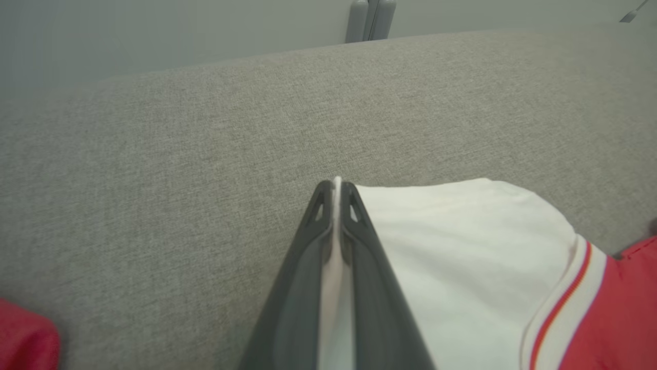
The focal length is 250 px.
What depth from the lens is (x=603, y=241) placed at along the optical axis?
0.142m

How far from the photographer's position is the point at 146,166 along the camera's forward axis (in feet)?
0.466

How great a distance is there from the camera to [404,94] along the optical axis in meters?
0.198

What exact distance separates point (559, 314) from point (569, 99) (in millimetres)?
201

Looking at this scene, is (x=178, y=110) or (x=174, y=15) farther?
(x=174, y=15)

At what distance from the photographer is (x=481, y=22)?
63.2cm

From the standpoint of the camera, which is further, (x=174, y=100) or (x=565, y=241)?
(x=174, y=100)

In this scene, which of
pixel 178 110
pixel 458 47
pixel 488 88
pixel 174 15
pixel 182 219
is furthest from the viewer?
pixel 174 15

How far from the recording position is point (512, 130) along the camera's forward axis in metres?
0.185

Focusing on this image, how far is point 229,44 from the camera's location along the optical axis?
489 millimetres

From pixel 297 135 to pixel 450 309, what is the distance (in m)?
0.126

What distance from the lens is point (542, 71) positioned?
0.797 feet

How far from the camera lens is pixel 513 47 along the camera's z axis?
0.883 feet

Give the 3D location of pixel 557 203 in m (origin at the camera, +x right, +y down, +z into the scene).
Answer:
(0.144, 0.016, 0.153)

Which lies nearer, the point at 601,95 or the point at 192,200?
the point at 192,200

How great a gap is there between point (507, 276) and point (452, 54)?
0.213 metres

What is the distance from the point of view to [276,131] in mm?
164

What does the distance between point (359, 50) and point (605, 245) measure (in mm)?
229

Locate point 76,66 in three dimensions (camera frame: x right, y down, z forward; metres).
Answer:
(-0.448, -0.200, 0.425)

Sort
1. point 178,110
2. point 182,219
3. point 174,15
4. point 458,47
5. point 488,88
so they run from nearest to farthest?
point 182,219 → point 178,110 → point 488,88 → point 458,47 → point 174,15

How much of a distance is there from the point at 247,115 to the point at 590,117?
11.14 inches

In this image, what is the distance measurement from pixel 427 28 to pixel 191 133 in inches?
24.99

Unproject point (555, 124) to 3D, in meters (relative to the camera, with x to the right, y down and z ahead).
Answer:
(0.182, -0.043, 0.195)
